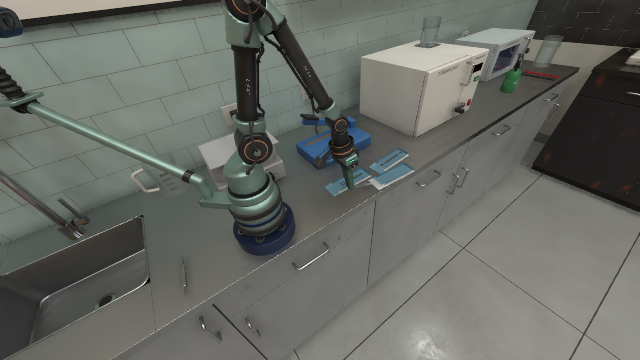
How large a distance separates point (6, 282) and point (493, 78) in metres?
2.344

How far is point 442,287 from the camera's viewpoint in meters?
1.348

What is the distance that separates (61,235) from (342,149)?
961mm

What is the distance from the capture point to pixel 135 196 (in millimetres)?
875

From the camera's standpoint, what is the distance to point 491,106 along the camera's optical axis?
1.170 m

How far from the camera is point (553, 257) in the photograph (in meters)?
1.424

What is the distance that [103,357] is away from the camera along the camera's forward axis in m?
0.483

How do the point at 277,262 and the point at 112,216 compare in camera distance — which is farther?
the point at 112,216

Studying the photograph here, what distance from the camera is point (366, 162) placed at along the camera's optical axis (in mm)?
909

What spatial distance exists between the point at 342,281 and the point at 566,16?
105.77 inches

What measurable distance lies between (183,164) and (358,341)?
120.1 cm

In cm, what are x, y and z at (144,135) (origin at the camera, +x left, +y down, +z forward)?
(62.7, -15.9, 82.0)

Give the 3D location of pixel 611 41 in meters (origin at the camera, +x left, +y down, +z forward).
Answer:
(-2.168, -1.030, 1.706)

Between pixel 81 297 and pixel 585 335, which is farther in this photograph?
pixel 585 335

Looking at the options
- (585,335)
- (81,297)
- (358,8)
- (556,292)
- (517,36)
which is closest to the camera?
(81,297)

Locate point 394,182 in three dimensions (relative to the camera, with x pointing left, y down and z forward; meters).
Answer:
(-0.263, 0.009, 0.809)

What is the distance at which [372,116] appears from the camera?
1.156 meters

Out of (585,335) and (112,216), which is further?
(585,335)

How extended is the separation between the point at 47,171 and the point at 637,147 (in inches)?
116.58

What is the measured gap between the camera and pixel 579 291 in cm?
126.9

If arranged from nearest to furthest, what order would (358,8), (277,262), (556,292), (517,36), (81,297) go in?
(277,262) → (81,297) → (358,8) → (556,292) → (517,36)

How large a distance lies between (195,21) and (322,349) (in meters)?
1.502

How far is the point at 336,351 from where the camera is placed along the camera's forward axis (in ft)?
3.806
